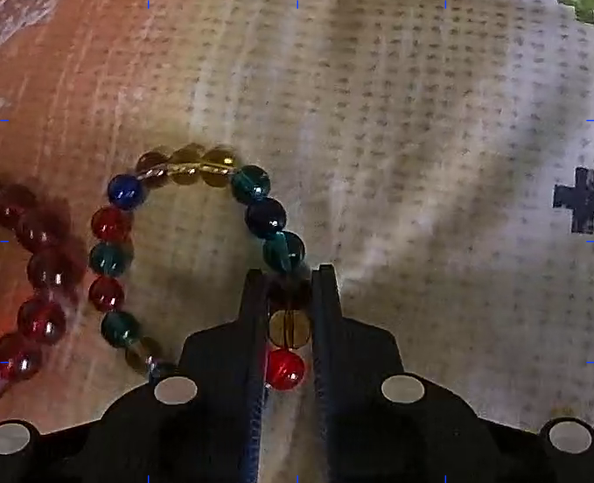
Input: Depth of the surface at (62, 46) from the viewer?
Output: 152 millimeters
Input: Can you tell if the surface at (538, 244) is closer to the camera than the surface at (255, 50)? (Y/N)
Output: Y
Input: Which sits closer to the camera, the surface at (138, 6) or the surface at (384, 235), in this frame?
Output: the surface at (384, 235)
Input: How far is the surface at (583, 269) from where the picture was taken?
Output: 109 millimeters
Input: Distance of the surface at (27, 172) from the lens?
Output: 144 millimeters
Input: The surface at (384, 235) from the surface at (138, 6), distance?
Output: 103 millimeters
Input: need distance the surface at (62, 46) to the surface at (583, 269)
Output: 162 millimeters
